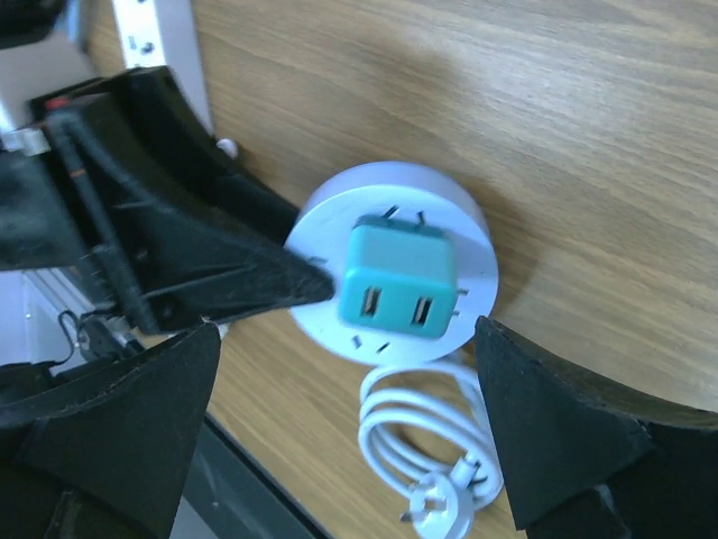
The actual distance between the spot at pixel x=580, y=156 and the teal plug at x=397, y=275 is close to 10.8cm.
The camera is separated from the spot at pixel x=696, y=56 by 16.5cm.
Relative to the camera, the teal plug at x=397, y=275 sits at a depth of 15.4cm.
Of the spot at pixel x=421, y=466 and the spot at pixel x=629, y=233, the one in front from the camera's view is the spot at pixel x=629, y=233.
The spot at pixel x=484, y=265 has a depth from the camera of 18.9cm.
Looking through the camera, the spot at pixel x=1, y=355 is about 69.4cm away.
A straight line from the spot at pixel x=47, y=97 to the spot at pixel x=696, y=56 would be 24.5cm long.
